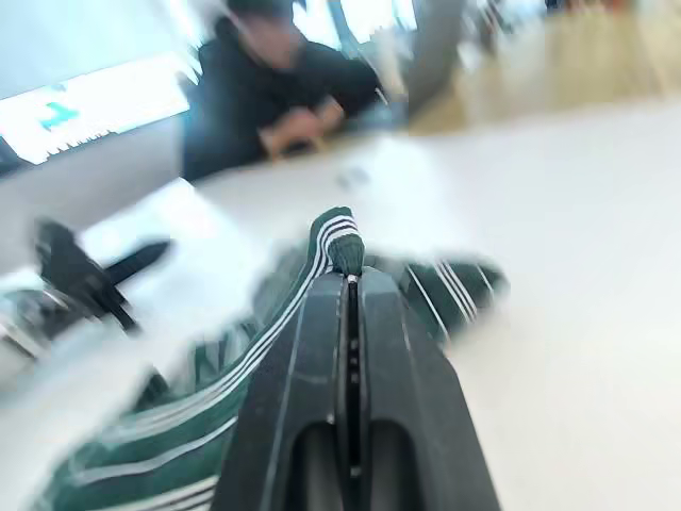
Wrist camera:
Q: how far away is the spot at [595, 463] from the camera in this shot
A: 5.3 in
Q: So how far away from us is the spot at [667, 442] in this picture?
A: 5.2 in
Q: the camera and the spot at [80, 254] more than 26 in apart? True or false?
A: False
Q: Which lies at the greater depth: the spot at [664, 404] or the spot at [282, 351]?
A: The spot at [664, 404]
Q: Say which is more distant from the camera: the spot at [561, 397] or the spot at [372, 300].
A: The spot at [561, 397]
